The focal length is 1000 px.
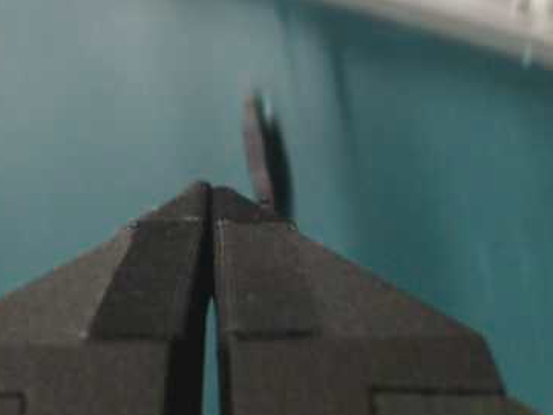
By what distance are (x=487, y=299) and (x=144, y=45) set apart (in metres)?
0.169

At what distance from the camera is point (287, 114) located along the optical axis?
1.242 ft

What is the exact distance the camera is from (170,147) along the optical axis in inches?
15.28

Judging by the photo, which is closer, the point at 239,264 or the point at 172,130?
the point at 239,264

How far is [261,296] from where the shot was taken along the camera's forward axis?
9.9cm

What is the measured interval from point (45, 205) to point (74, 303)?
12.30 inches

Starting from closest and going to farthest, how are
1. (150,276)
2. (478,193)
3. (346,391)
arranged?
(346,391)
(150,276)
(478,193)

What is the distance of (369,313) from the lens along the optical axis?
0.306 ft

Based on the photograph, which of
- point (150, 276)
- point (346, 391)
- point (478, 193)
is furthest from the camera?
point (478, 193)

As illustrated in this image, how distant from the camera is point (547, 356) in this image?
0.337 m

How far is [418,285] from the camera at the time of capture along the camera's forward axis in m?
0.350

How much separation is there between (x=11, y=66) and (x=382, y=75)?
15.8 cm

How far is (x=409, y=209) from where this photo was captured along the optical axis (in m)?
0.357

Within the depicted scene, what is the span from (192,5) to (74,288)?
314 millimetres

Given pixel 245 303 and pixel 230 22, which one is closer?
pixel 245 303

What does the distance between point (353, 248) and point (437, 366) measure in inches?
10.86

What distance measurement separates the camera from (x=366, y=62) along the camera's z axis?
37.7 cm

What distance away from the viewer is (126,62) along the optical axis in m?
0.402

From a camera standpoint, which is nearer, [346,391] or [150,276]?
[346,391]

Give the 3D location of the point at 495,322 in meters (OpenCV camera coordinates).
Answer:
(0.074, 0.039, 0.342)

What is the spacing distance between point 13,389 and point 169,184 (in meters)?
0.309

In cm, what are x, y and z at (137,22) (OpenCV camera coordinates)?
(-5.7, -7.6, 40.5)

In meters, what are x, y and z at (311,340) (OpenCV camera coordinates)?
(0.003, 0.011, 0.085)
